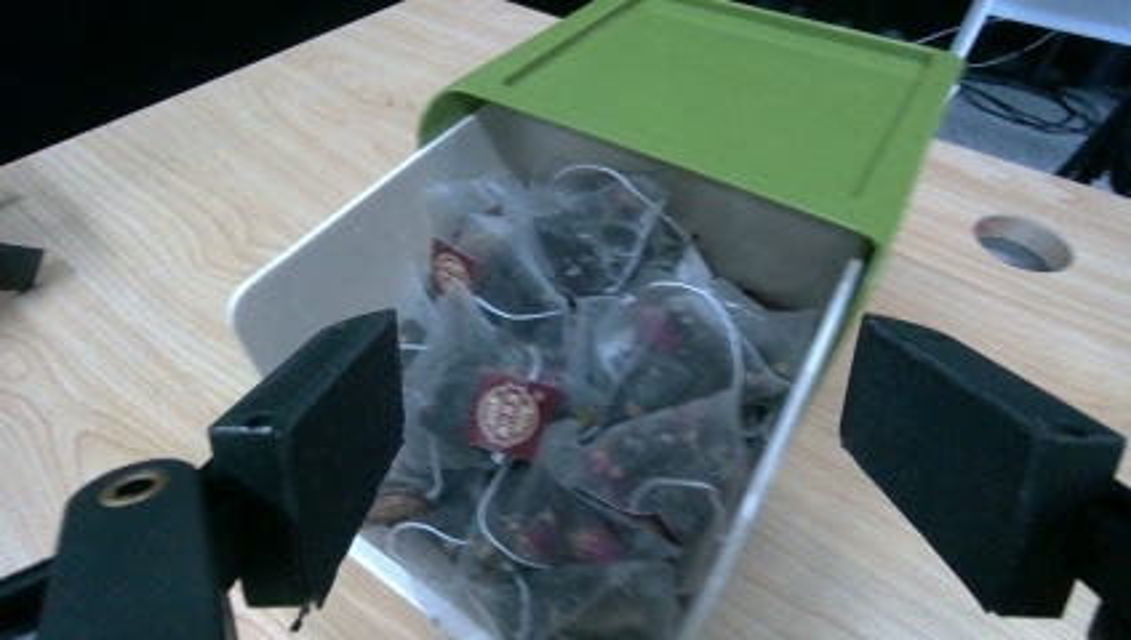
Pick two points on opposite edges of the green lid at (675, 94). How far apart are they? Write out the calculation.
Physical size ≈ 13.9 cm
Endpoints: (504, 53), (924, 154)
Size in the image = sqrt((924 - 504)^2 + (154 - 53)^2) = 432 px
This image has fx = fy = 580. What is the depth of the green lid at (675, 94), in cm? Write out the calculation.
Distance from the camera = focal length * physical size / size in the image = 580 * 13.9 / 432 = 18.7 cm
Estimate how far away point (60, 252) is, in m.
0.327
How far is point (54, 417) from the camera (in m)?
0.255
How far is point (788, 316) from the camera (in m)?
0.169
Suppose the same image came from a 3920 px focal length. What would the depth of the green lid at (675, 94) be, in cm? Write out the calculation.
Distance from the camera = focal length * physical size / size in the image = 3920 * 13.9 / 432 = 126.1 cm
